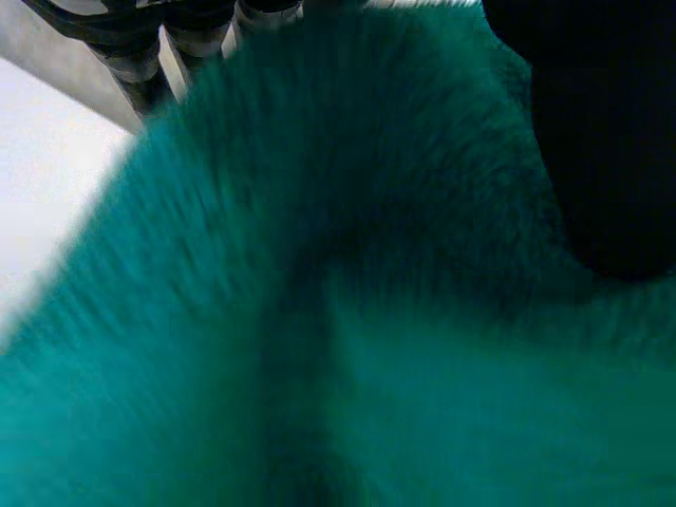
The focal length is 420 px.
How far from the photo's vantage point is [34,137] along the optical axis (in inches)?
16.79

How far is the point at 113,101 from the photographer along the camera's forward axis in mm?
470

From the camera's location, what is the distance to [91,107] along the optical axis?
465mm

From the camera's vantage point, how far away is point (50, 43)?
434 mm

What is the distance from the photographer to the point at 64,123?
1.412ft

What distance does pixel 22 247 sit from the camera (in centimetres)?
45.5

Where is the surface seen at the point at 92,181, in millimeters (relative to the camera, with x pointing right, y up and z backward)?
(-272, 84, -454)

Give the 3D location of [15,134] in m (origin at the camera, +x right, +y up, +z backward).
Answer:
(-0.331, 0.125, -0.420)

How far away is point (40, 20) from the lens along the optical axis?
0.425 m

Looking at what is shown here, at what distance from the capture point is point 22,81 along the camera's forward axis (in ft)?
1.353

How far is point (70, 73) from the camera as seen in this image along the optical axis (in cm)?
44.9

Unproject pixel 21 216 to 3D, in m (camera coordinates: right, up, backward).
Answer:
(-0.345, 0.045, -0.447)

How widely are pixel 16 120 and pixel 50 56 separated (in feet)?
0.267
